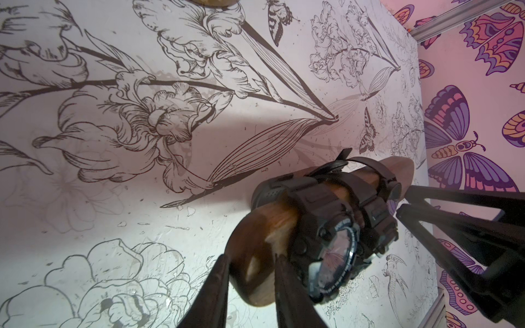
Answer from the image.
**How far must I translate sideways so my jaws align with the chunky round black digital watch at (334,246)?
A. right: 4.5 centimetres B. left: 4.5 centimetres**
A.

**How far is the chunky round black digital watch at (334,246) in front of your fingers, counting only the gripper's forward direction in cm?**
1.0 centimetres.

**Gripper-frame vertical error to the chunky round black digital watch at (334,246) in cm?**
Up: 0.1 centimetres.

